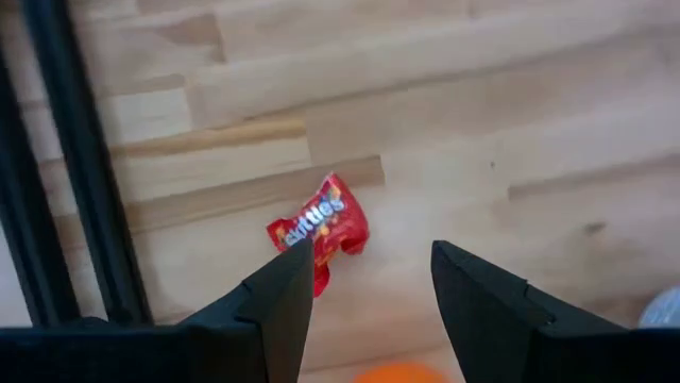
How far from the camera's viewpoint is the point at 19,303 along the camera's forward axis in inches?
10.52

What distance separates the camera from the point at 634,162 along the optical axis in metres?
0.274

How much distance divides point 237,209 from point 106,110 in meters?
0.122

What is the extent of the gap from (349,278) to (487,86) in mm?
184

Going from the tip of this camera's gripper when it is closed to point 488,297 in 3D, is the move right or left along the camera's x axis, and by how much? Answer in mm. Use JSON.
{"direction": "right", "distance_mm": 21}

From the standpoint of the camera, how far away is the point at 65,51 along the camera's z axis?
0.238 meters

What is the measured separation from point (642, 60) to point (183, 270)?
1.297 feet

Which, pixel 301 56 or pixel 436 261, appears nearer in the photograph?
pixel 436 261

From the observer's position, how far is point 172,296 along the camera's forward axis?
27.4cm

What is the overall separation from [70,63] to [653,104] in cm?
43.9

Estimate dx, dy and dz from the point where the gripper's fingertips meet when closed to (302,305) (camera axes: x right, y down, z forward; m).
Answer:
(-0.020, 0.009, -0.024)

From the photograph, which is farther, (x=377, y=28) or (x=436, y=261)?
(x=377, y=28)

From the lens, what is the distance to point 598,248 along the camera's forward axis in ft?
0.920

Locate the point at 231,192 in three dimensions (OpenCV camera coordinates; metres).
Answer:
(-0.087, -0.002, 0.266)

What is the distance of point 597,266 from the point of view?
282mm

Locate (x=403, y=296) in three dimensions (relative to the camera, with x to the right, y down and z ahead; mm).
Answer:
(49, 82, 280)

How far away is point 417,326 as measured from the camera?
28.3cm

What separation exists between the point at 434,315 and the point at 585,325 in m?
0.239

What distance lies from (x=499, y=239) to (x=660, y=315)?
131 millimetres

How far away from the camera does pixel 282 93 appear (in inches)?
10.21

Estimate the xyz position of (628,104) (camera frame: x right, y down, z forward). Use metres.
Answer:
(0.225, -0.071, 0.268)

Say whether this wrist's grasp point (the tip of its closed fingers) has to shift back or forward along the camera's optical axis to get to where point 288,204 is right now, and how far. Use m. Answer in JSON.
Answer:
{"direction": "forward", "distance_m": 0.159}

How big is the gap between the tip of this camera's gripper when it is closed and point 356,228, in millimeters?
140

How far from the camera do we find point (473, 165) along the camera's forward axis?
270 mm
